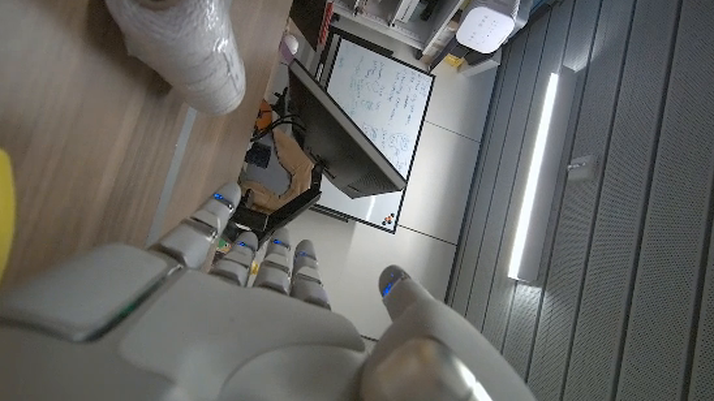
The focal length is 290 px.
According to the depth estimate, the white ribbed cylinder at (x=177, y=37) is 128 millimeters from the camera.
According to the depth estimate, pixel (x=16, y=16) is 94 millimeters from the camera.
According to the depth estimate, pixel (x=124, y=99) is 158 millimeters from the camera.
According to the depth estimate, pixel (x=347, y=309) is 2267 millimeters from the camera.
